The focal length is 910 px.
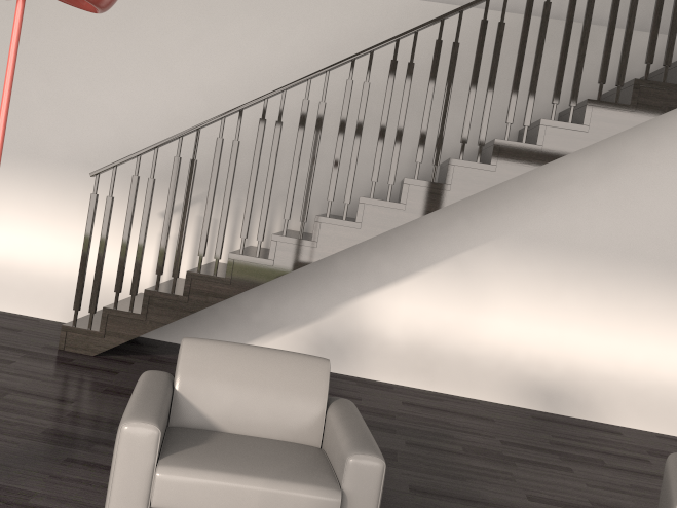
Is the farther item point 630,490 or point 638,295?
point 638,295

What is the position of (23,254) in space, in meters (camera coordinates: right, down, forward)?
(-2.60, 0.01, 7.36)

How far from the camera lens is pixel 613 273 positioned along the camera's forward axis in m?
7.14

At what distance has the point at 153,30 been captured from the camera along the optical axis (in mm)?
7200

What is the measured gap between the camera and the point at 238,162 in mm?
7229

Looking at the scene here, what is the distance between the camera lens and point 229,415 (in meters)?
3.74

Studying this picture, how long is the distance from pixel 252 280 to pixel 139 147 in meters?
1.75

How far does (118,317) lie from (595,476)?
328 centimetres

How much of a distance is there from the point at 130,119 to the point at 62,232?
1.09 meters

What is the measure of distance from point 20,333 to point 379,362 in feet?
9.07

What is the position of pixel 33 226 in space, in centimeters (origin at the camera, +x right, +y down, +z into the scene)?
(-251, -22, 735)

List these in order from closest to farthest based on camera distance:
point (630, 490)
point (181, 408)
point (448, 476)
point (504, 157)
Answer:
point (181, 408)
point (448, 476)
point (630, 490)
point (504, 157)

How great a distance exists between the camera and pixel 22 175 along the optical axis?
7326mm

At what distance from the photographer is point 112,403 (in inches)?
207

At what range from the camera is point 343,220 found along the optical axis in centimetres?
622

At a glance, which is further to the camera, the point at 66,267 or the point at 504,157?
the point at 66,267

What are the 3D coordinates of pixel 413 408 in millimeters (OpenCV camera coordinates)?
(524, 1087, 6518)

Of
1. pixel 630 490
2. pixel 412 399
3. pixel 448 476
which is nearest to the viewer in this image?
pixel 448 476

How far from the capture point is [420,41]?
7.10 m

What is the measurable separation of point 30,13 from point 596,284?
5.00m

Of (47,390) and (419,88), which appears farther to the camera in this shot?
(419,88)

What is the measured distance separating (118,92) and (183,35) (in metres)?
0.70

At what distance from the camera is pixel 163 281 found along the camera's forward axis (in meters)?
7.32
